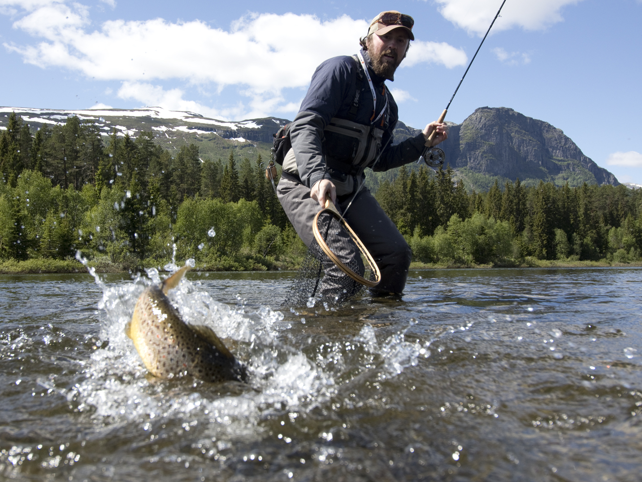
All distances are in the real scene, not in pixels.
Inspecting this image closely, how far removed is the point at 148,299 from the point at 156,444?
1663mm

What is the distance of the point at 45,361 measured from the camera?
380 cm

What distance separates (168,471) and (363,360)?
1.86 meters

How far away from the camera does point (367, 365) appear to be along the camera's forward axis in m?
3.58

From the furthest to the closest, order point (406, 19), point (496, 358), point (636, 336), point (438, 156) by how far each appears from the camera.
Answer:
point (438, 156), point (406, 19), point (636, 336), point (496, 358)

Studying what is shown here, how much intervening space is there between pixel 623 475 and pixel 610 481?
0.28 ft

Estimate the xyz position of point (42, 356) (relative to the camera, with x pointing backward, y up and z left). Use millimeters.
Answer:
(-3961, -934, 2262)

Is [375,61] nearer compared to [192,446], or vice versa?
[192,446]

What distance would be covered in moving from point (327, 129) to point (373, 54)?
3.76 feet

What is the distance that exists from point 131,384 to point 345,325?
7.04 ft

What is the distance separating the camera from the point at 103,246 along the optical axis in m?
56.0

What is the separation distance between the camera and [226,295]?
1038cm

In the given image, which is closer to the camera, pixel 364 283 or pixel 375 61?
pixel 364 283

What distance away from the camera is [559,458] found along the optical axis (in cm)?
227

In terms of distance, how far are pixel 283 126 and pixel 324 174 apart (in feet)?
5.14

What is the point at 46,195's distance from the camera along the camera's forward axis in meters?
67.7

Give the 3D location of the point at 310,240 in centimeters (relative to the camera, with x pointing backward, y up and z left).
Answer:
(-603, 1, 13)

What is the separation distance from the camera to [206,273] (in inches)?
1505

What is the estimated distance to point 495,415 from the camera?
275cm

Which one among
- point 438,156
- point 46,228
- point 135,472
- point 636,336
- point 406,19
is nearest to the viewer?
point 135,472

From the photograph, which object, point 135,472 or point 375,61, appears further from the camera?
point 375,61

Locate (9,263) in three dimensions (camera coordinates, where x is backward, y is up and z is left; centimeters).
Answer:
(-5074, -232, 3259)

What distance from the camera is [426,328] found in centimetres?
483
